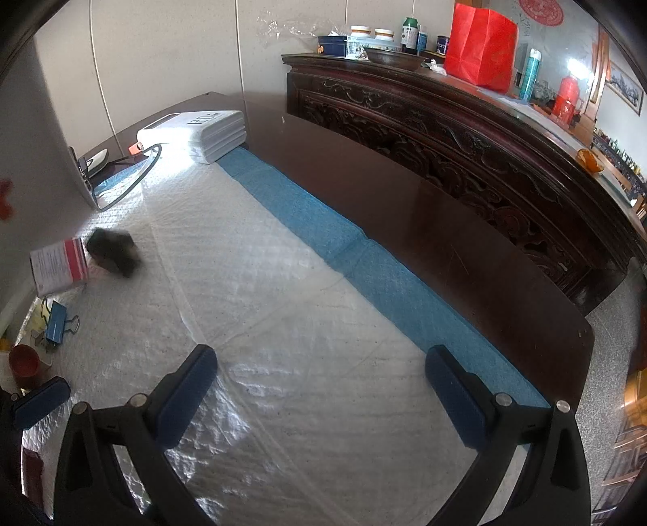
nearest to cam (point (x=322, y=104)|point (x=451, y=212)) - point (x=451, y=212)
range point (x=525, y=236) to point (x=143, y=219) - 52.6 centimeters
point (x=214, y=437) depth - 8.6 centimeters
